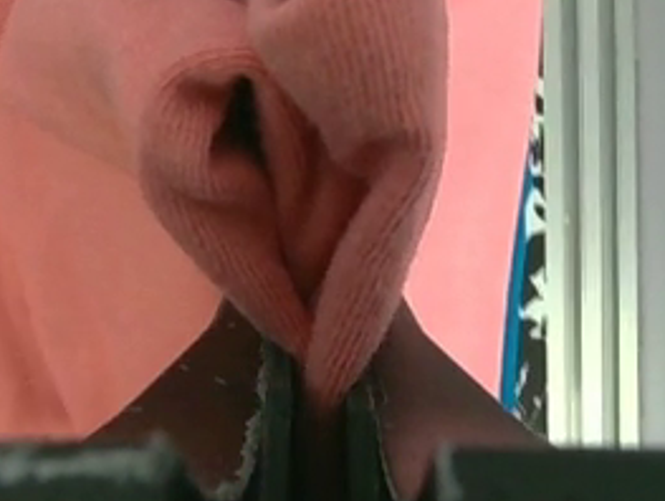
**Question:** Order point column 582, row 330 and point column 335, row 110 by distance to the camera: which is closest? Format: JSON
**Answer:** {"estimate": "point column 335, row 110"}

**Question:** Distance of point column 605, row 403 from camera < 10 in? Format: JSON
**Answer:** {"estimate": false}

**Question:** What depth does the camera see point column 332, row 54 at (inches)? Format: JSON
**Answer:** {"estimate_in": 3.8}

**Question:** Quick one: point column 279, row 373 nearer the lens than point column 638, row 158? Format: JSON
**Answer:** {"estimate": true}

**Question:** Estimate the camera's range to point column 347, row 110. Measure in inches. Format: JSON
**Answer:** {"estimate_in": 3.8}

**Question:** Measure how far point column 582, row 330 and point column 335, row 110 are from each other. Measure in inches. Format: JSON
**Answer:** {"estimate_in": 13.6}

